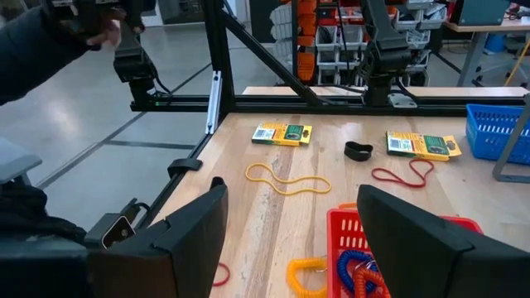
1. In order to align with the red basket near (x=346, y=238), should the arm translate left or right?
Right!
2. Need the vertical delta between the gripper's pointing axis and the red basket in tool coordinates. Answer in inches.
Nudge it 6.1in down.
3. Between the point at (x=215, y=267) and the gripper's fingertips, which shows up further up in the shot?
The gripper's fingertips are further up in the shot.
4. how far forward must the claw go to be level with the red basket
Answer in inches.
6.5in from the fingertips.
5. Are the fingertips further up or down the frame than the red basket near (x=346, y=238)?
The fingertips are further up in the frame.
